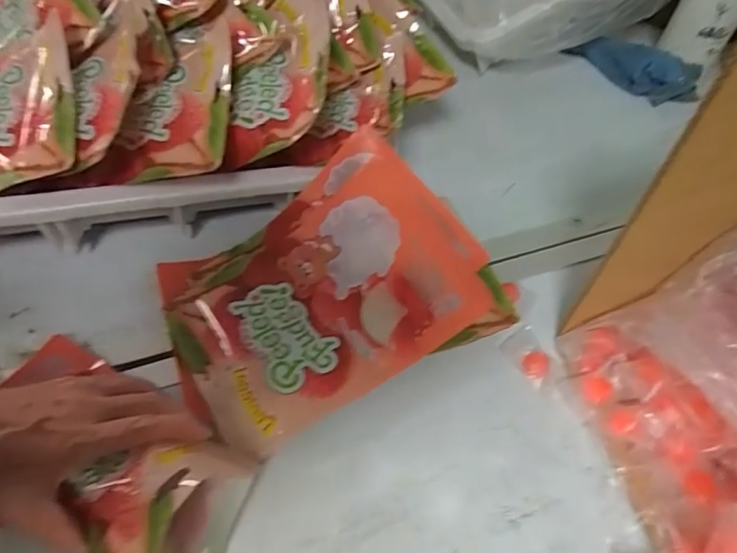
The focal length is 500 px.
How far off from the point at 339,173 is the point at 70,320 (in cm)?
26.8

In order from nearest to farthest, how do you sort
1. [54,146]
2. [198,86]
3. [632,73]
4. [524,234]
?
[54,146] → [198,86] → [524,234] → [632,73]

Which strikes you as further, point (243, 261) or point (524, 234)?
point (524, 234)

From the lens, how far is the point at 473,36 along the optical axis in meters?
0.614

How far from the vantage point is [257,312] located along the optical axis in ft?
1.355

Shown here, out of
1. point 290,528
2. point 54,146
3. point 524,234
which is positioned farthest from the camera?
point 524,234

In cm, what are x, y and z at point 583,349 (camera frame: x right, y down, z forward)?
(17.3, 5.9, 40.3)

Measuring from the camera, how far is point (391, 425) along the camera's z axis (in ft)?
1.252

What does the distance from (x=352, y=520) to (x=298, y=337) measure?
139mm

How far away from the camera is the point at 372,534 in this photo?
13.52 inches

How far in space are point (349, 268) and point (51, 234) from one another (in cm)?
25.7

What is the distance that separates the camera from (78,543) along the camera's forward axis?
308 millimetres

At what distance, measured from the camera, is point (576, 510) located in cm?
35.9

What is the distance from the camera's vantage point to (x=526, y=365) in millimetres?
414

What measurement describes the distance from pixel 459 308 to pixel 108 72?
35.7cm

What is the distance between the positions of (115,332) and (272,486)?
0.194 m

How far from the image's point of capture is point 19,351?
41.5 cm

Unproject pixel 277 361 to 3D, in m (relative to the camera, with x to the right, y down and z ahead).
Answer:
(-0.071, 0.066, 0.388)

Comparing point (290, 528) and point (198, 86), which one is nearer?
point (290, 528)

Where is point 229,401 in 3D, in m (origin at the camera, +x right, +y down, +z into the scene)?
(-0.105, 0.094, 0.378)

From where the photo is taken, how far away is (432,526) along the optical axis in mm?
349

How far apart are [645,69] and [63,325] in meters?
0.721

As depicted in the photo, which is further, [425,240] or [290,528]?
[425,240]
